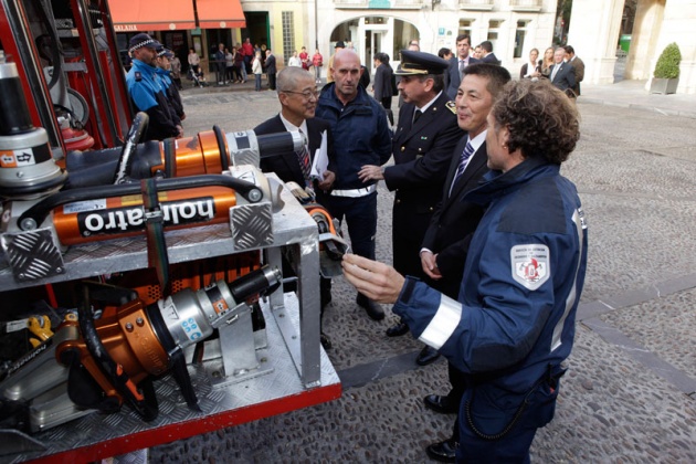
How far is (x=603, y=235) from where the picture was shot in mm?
4949

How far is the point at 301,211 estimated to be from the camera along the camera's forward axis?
1.32 m

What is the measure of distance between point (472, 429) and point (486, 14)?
97.8 feet

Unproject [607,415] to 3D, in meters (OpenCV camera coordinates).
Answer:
(1.42, 1.01, 2.60)

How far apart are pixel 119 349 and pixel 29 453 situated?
12.4 inches

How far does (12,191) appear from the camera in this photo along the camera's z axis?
104 centimetres

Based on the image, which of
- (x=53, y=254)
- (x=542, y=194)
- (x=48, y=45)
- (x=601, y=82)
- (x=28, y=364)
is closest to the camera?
(x=53, y=254)

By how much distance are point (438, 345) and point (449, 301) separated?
0.44ft

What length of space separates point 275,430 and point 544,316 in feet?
5.53

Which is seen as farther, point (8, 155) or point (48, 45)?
point (48, 45)

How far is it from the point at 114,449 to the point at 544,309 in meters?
1.23

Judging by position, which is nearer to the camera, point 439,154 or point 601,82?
point 439,154

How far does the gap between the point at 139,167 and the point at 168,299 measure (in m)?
0.38

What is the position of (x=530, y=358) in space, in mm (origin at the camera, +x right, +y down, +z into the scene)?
(619, 428, 1610)

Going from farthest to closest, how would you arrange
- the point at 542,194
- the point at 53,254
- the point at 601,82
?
the point at 601,82 → the point at 542,194 → the point at 53,254

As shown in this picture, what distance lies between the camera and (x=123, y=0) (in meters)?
20.2

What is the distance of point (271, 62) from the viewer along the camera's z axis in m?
19.0

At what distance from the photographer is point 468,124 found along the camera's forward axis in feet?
8.15

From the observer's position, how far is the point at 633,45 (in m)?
20.4

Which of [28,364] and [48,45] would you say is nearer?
[28,364]

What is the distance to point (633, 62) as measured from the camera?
20.5 metres

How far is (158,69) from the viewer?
5.85 metres

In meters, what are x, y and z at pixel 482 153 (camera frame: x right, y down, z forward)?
(0.67, -0.39, 2.36)
